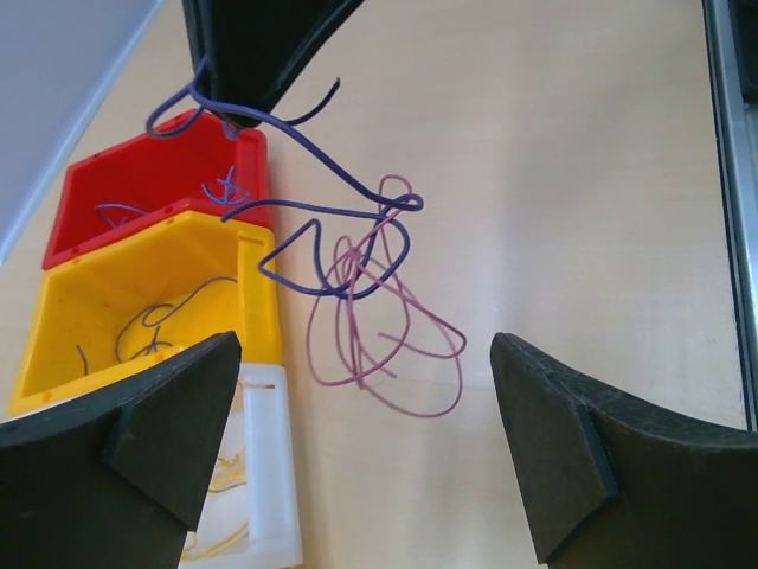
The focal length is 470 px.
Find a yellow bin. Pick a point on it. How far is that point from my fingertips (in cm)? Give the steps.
Where the fingertips would meet: at (364, 341), depth: about 14.9 cm
Yellow bin: at (85, 346), depth: about 36.7 cm
Ahead = object depth - fingertip depth = 36.7 - 14.9 = 21.8 cm
Right of the fingertips: about -23.1 cm
Down from the fingertips: about 2.8 cm
Total distance = sqrt(ahead^2 + right^2 + down^2) = sqrt(21.8^2 + (-23.1)^2 + 2.8^2) = 31.9 cm
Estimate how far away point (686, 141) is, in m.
0.323
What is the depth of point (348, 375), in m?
0.325
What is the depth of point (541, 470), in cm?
10.7
